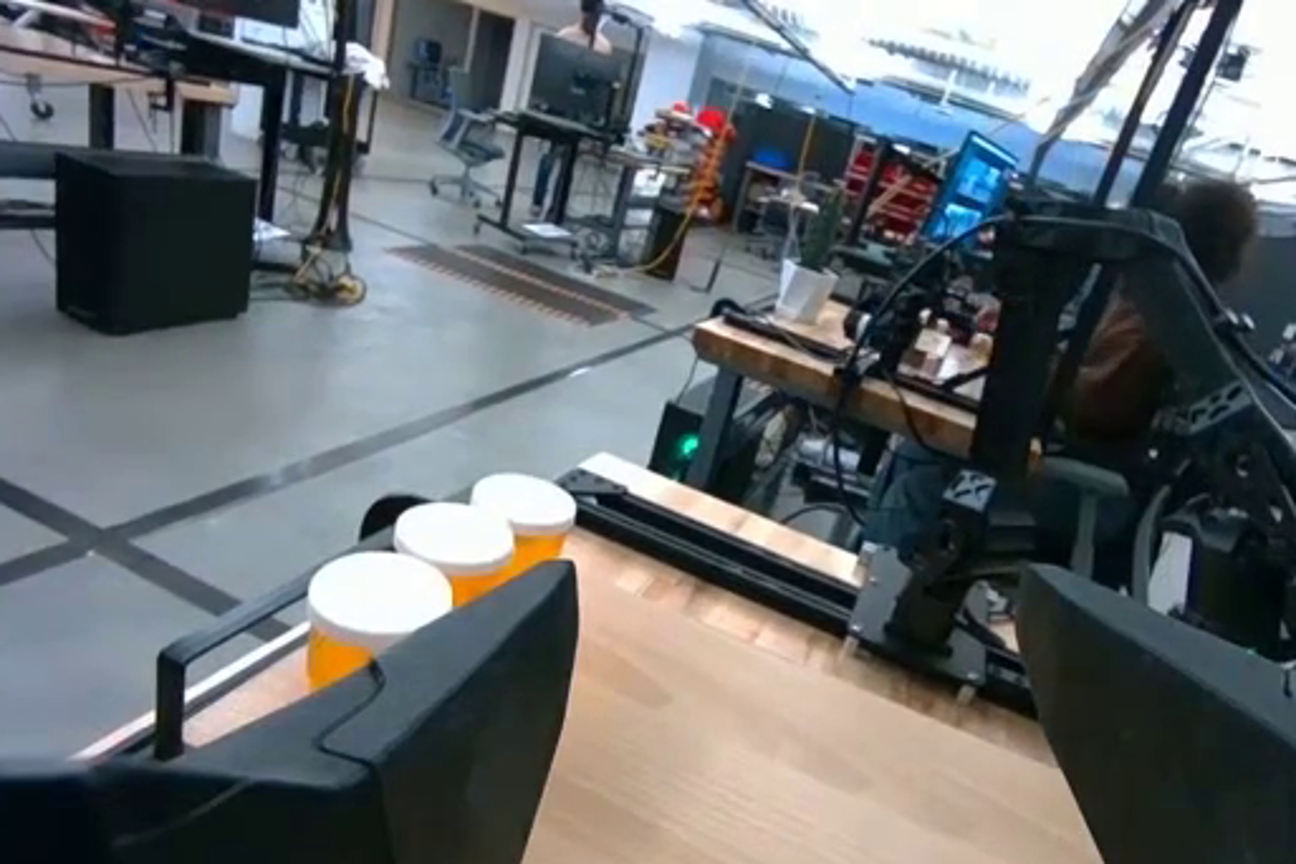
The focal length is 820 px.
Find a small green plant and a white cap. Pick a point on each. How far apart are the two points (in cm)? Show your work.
Small green plant: pixel (822, 243), depth: about 197.9 cm
White cap: pixel (377, 592), depth: about 27.1 cm
Offset in the image plane: about 65.3 cm
Depth offset = 197.9 - 27.1 = 170.8 cm
Total distance = sqrt(offset in the image plane^2 + depth offset^2) = sqrt(65.3^2 + 170.8^2) = 182.9 cm
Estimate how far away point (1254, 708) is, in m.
0.066
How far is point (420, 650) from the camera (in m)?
0.076
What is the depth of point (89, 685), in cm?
155.4
